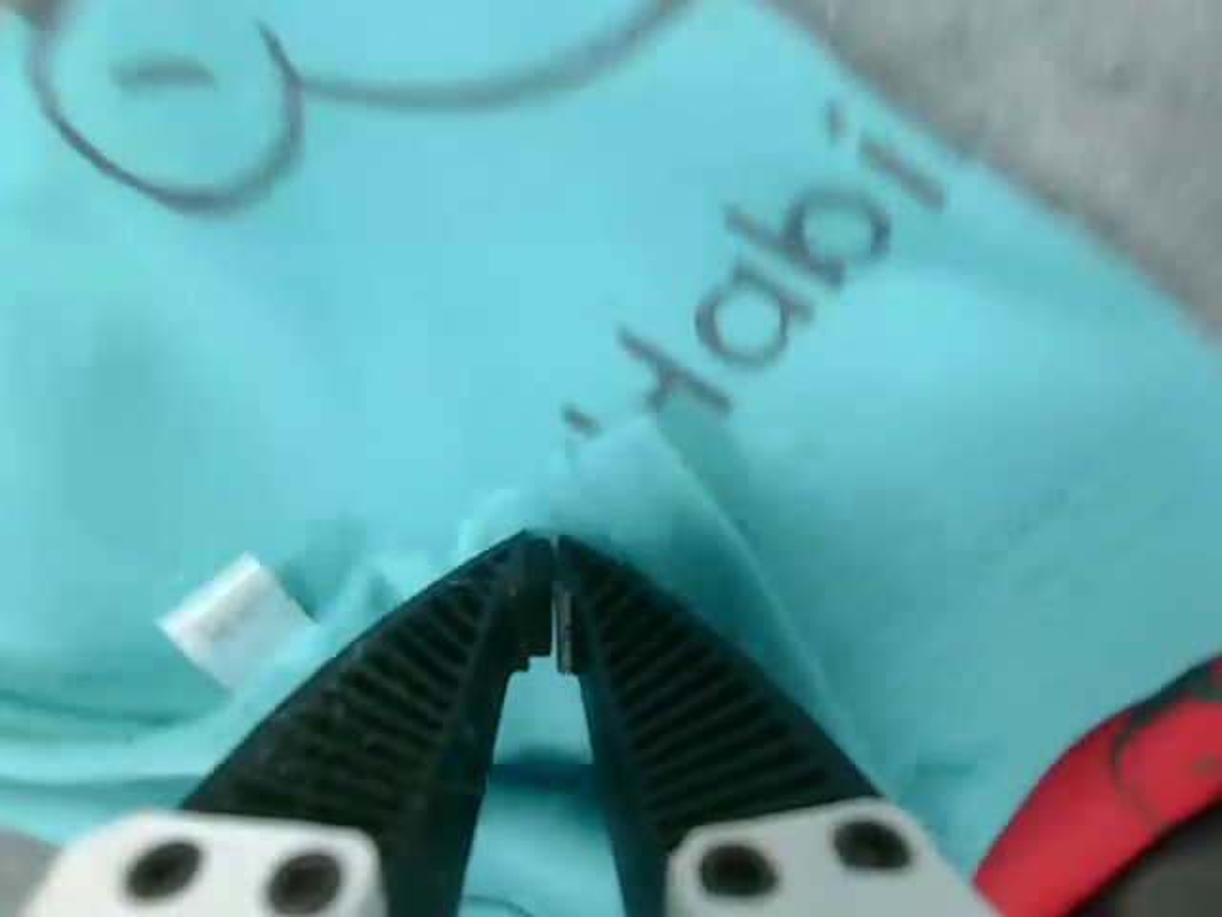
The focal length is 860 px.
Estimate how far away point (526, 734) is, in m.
0.14
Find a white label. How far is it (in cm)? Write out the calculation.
Location: (239, 619)
Edge pixels: (191, 660), (278, 585)
Span in pixels = sqrt((278 - 191)^2 + (660 - 585)^2) = 115 px
Actual span ≈ 1.9 cm
Distance = focal length * actual span / span in pixels = 860 * 1.9 / 115 = 14.2 cm
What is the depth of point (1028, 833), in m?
0.14
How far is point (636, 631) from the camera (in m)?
0.11
